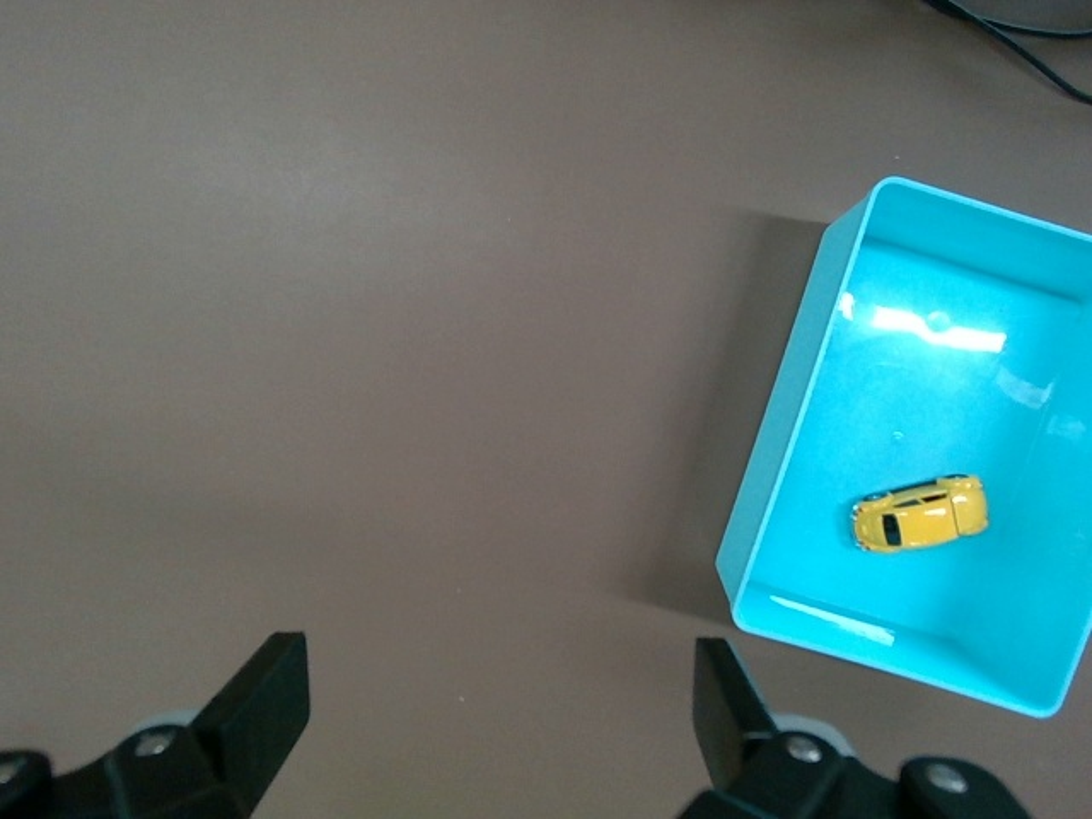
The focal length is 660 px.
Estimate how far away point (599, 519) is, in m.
0.552
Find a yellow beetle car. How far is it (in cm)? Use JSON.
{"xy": [930, 512], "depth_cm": 51.5}
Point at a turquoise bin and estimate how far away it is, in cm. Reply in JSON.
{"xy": [939, 359], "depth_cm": 53.8}
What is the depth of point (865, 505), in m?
0.533
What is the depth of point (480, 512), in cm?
55.4
